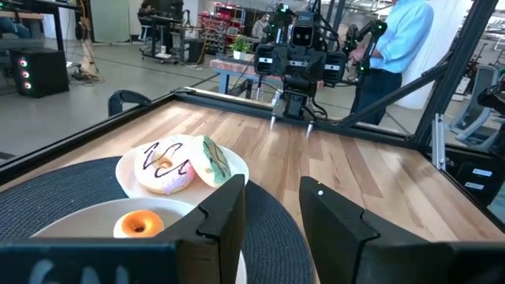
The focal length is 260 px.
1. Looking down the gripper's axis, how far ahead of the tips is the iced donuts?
23.7 centimetres
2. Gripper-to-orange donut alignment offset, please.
13.5 centimetres to the left and 11.7 centimetres down
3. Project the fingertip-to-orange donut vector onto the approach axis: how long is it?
12.9 centimetres
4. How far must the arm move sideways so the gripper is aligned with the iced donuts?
11.7 centimetres to the left
